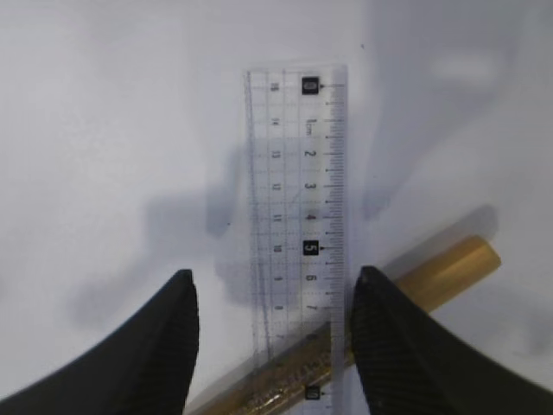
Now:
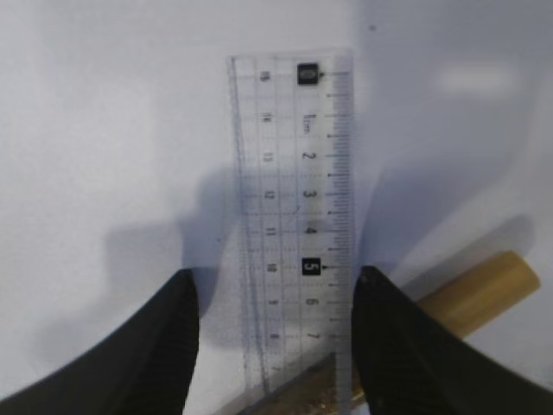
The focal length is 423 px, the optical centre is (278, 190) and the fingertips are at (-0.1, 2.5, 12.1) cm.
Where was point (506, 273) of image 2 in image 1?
[472, 253]
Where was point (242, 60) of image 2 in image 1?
[256, 74]
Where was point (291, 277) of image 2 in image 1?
[294, 257]
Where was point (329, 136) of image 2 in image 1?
[327, 137]
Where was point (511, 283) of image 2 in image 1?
[477, 262]
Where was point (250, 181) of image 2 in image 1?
[260, 176]
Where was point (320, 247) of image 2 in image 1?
[319, 231]
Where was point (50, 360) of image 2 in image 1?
[81, 330]
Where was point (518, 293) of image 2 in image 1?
[482, 271]
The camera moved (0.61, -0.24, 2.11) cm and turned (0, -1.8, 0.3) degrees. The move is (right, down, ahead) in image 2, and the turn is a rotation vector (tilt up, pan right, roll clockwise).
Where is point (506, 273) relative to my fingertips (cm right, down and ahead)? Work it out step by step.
In image 1: (472, 253)
Lens distortion: small
Without the rotation = (472, 253) rotated by (0, 1.8, -0.3) degrees = (489, 253)
Shift in y = 253 - 273 = -20 px
Pixels from centre = 253 - 190 = 63 px
Depth = (focal length × move down - pixels from centre × move ahead) / shift = (423 × (-0.24) - 63 × 2.11) / (-20) = (-101.52 - 132.93) / (-20) = -234.45 / (-20) = 11.7 cm
Right of the camera = (x - centre x) × depth / focal length = (506 - 278) × 11.7 / 423 = 6.3 cm
Down from the camera = (y - centre y) × depth / focal length = (273 - 190) × 11.7 / 423 = 2.3 cm
From the fingertips = (right, down, depth) - fingertips = (6.3, 2.3, 11.7) - (-0.1, 2.5, 12.1) = (6.4, -0.2, -0.4) cm
Between the fingers? no
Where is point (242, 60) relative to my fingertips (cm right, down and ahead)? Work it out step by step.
In image 1: (256, 74)
Lens distortion: small
Without the rotation = (256, 74) rotated by (0, 1.8, -0.3) degrees = (269, 74)
Shift in x = 269 - 242 = 27 px
Pixels from centre = 269 - 278 = -9 px
Depth = (focal length × move right - pixels from centre × move ahead) / shift = (423 × 0.61 - (-9) × 2.11) / 27 = (258.03 - (-18.99)) / 27 = 277.02 / 27 = 10.3 cm
Right of the camera = (x - centre x) × depth / focal length = (242 - 278) × 10.3 / 423 = -0.9 cm
Down from the camera = (y - centre y) × depth / focal length = (60 - 190) × 10.3 / 423 = -3.2 cm
From the fingertips = (right, down, depth) - fingertips = (-0.9, -3.2, 10.3) - (-0.1, 2.5, 12.1) = (-0.8, -5.7, -1.8) cm
Between the fingers? no
